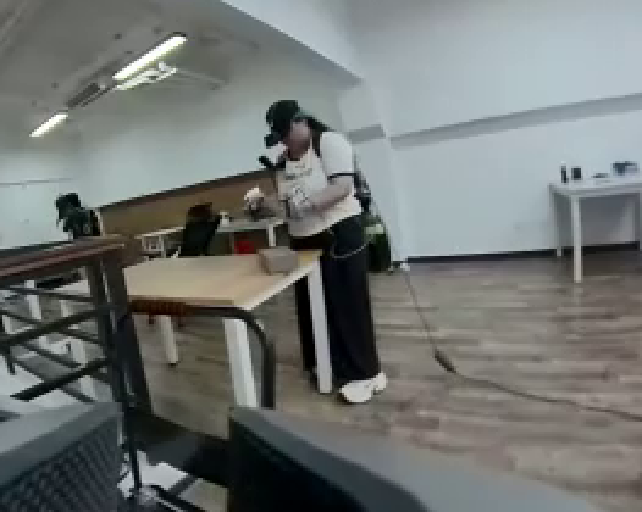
[request] Which one is closer up, the spot at pixel column 184, row 271 or the spot at pixel column 238, row 71? Tell me briefly.
[reply] The closer one is the spot at pixel column 184, row 271.
[request] Is it the spot at pixel column 13, row 42 or the spot at pixel column 189, row 110 that's farther from the camera? Tell me briefly.
[reply] It's the spot at pixel column 189, row 110.
[request] Which of the two, the spot at pixel column 32, row 188 or the spot at pixel column 323, row 20, is further from the camera? Tell me briefly.
[reply] The spot at pixel column 32, row 188 is farther.
[request] Check whether the distance from the camera to the spot at pixel column 428, row 15 exceeds 6 m.
[reply] no
[request] How far from the spot at pixel column 323, row 20 is the spot at pixel column 184, row 271? Tell me briefly.
[reply] Somewhere around 2.68 m.
